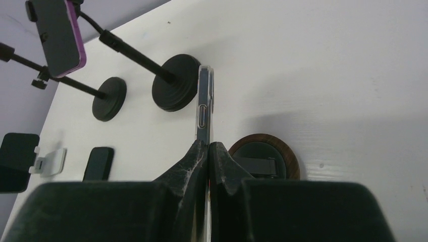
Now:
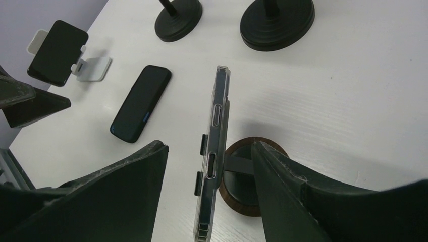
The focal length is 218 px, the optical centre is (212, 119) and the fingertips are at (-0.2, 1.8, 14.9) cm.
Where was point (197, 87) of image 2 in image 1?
[134, 157]
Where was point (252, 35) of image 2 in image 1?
[163, 101]
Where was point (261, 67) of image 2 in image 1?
[176, 125]
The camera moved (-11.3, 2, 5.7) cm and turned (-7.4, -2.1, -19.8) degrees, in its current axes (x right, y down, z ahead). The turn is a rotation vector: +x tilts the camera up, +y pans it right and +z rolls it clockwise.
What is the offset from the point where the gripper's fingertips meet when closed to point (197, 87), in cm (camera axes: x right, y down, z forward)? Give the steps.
In image 1: (134, 157)
Lens distortion: small
Without the rotation = (134, 157) rotated by (7.4, 2.1, 19.8) degrees = (140, 102)
Disparity in x = 140 - 197 = -57 px
Pixels from centre = 140 - 212 = -72 px
Depth = (focal length * move right - pixels from centre * move ahead) / disparity = (218 * (-11.3) - (-72) * 5.7) / (-57) = (-2463.4 - (-410.4)) / (-57) = -2053 / (-57) = 36.0 cm
Right of the camera = (x - centre x) * depth / focal length = (197 - 212) * 36.0 / 218 = -2.5 cm
Down from the camera = (y - centre y) * depth / focal length = (87 - 119) * 36.0 / 218 = -5.3 cm
Offset = (right, down, depth) - fingertips = (-2.5, -5.3, 36.0) - (-0.2, 1.8, 14.9) = (-2.3, -7.1, 21.1) cm
Between the fingers? no
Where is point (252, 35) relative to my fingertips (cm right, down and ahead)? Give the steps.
In image 1: (163, 101)
Lens distortion: small
Without the rotation = (163, 101) rotated by (7.4, 2.1, 19.8) degrees = (184, 58)
Disparity in x = 184 - 252 = -68 px
Pixels from centre = 184 - 212 = -28 px
Depth = (focal length * move right - pixels from centre * move ahead) / disparity = (218 * (-11.3) - (-28) * 5.7) / (-68) = (-2463.4 - (-159.6)) / (-68) = -2303.8 / (-68) = 33.9 cm
Right of the camera ~ 6.3 cm
Down from the camera ~ -13.2 cm
Offset = (right, down, depth) - fingertips = (6.3, -13.2, 33.9) - (-0.2, 1.8, 14.9) = (6.5, -15.0, 19.0) cm
Between the fingers? no
